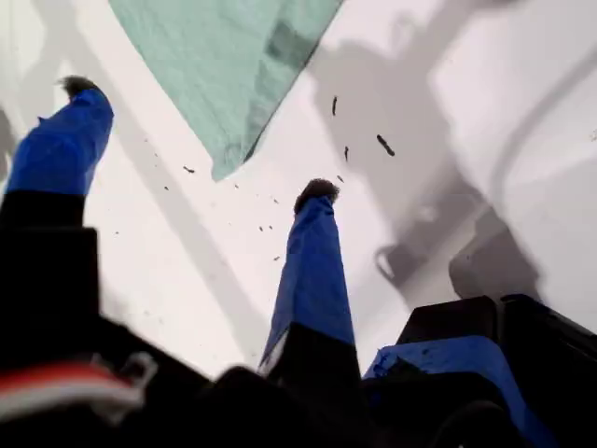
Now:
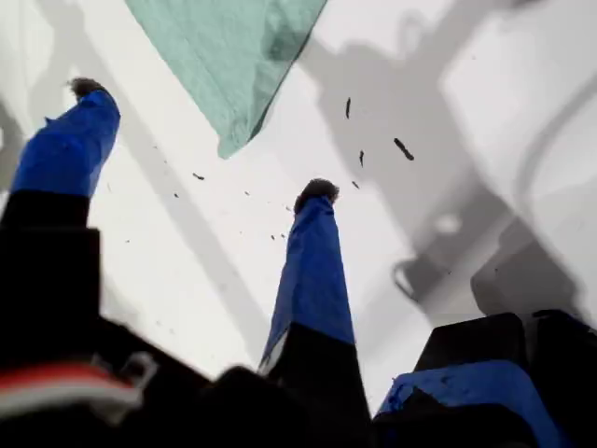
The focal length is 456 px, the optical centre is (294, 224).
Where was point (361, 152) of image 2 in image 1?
[346, 148]
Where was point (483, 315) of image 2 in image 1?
[459, 297]
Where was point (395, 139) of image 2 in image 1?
[378, 135]
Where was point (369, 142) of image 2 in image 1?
[356, 137]
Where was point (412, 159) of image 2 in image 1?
[393, 154]
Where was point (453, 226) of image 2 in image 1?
[432, 215]
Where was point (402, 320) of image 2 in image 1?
[385, 305]
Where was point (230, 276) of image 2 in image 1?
[220, 266]
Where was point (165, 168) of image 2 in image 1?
[157, 161]
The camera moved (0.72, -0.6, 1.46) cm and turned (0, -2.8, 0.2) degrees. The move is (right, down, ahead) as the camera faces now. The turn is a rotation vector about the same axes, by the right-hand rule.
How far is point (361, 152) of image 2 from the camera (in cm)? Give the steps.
Match in image 1: (346, 148)
Lens distortion: small
Without the rotation = (346, 148) rotated by (0, 2.8, -0.2) degrees = (368, 147)
Disparity in x = 368 - 361 = 7 px, too small to triangulate
Depth by eye ≈ 25.0 cm
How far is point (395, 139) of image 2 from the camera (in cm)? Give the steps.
Match in image 1: (378, 135)
Lens distortion: small
Without the rotation = (378, 135) rotated by (0, 2.8, -0.2) degrees = (401, 134)
Disparity in x = 401 - 395 = 6 px, too small to triangulate
Depth by eye ≈ 23.9 cm
